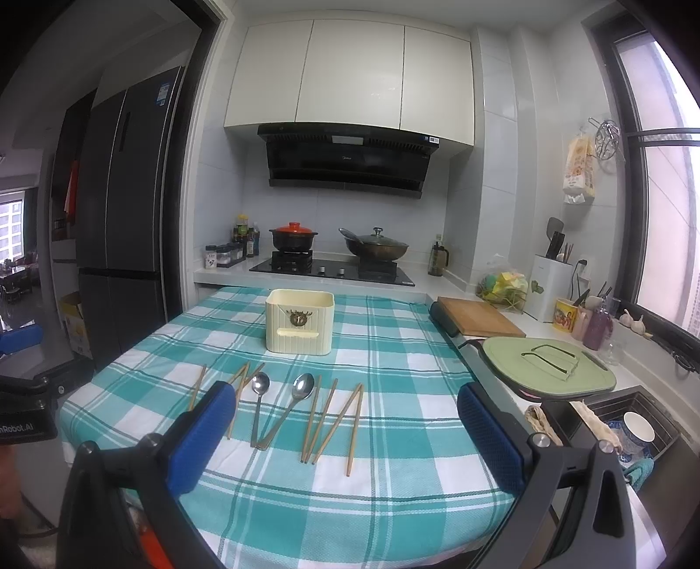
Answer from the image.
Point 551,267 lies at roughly 79.1 centimetres from the camera.
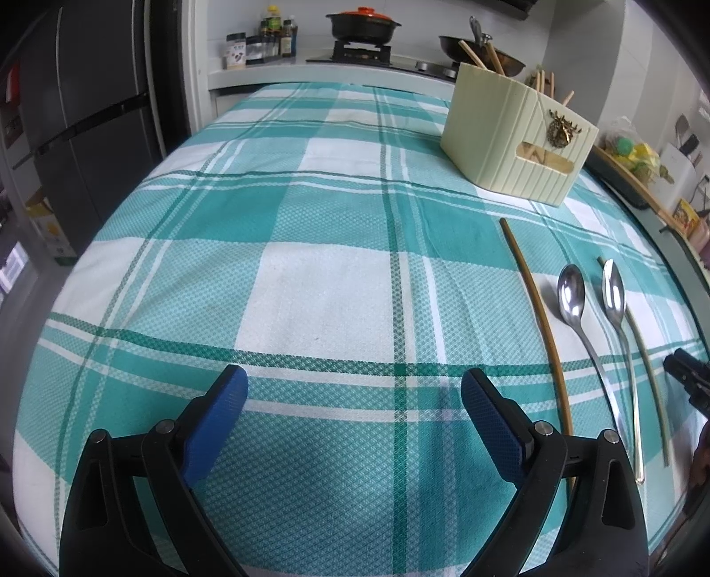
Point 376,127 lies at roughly 32.9 centimetres from the camera.
